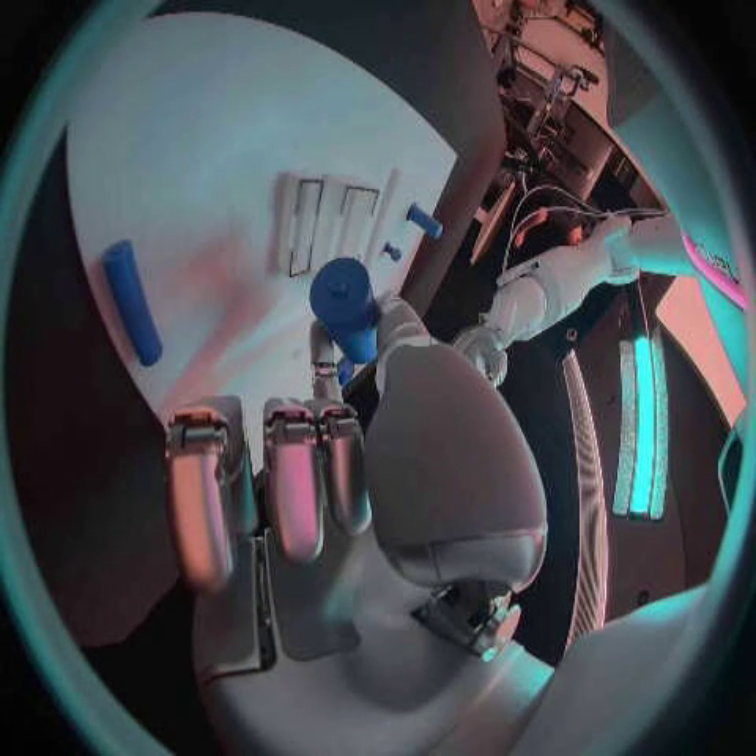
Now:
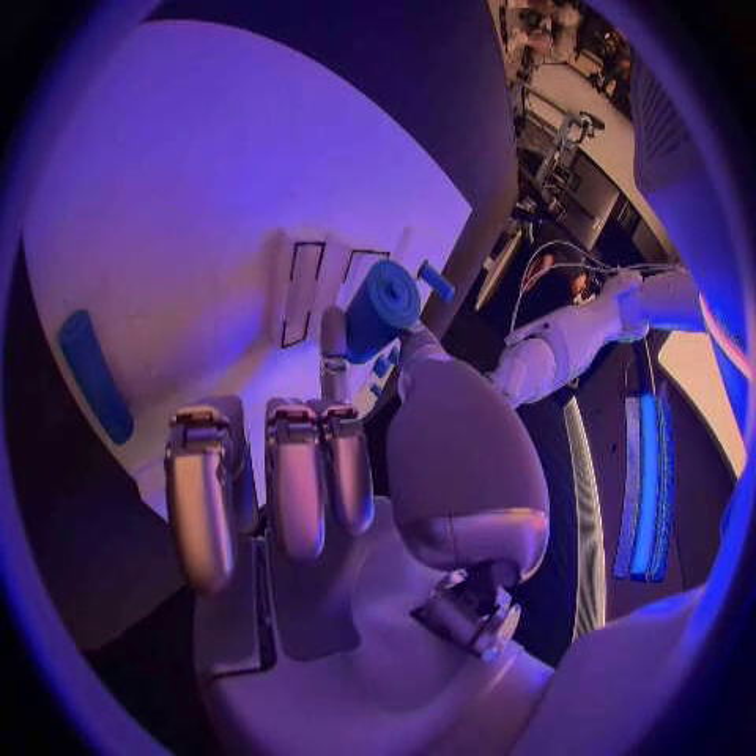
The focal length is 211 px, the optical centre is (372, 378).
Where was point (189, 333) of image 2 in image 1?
[211, 261]
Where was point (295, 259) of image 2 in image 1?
[299, 194]
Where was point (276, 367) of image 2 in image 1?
[283, 298]
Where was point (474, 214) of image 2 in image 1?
[462, 163]
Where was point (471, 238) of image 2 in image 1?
[460, 185]
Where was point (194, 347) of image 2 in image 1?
[214, 275]
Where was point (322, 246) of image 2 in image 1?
[321, 184]
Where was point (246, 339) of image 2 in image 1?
[258, 269]
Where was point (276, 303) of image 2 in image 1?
[283, 235]
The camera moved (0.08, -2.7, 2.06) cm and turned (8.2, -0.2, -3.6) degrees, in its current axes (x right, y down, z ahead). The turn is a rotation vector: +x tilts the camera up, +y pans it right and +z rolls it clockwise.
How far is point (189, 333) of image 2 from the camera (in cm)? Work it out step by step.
In image 1: (211, 261)
Lens distortion: too large to triangulate
Estimated depth ≈ 7.8 cm
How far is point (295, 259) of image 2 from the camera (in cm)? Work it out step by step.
In image 1: (299, 194)
Lens distortion: too large to triangulate
Estimated depth ≈ 9.2 cm
